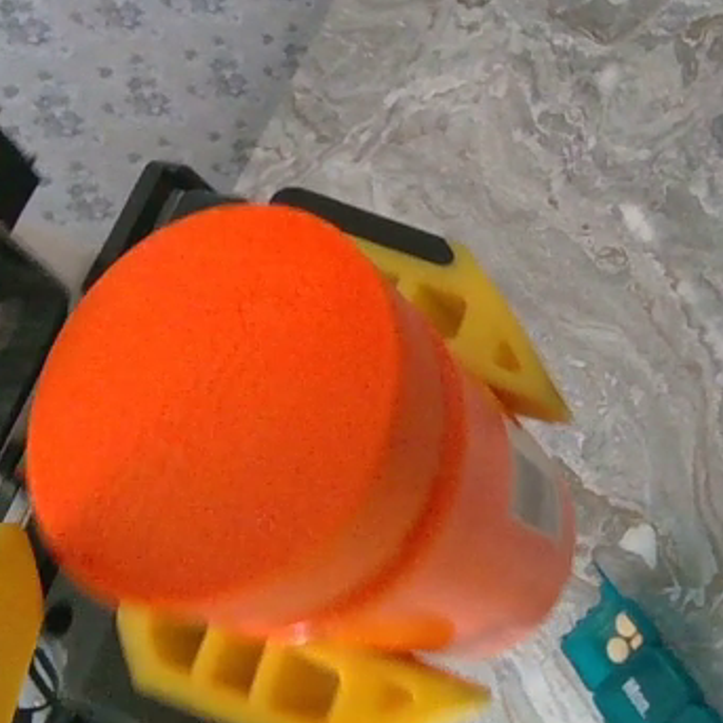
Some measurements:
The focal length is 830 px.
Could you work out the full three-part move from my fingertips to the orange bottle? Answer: 1.4cm left, 1.4cm up, 0.1cm forward.
